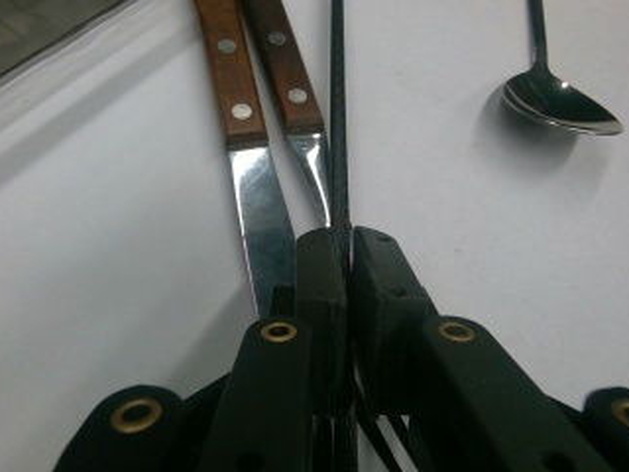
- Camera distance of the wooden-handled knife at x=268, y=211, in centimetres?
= 12.1
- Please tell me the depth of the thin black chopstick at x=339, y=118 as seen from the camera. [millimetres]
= 144
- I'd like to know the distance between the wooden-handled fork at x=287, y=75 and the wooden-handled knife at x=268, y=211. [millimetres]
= 49
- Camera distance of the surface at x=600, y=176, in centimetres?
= 14.9
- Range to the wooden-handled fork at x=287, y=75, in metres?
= 0.140
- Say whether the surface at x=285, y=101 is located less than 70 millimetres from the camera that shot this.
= No
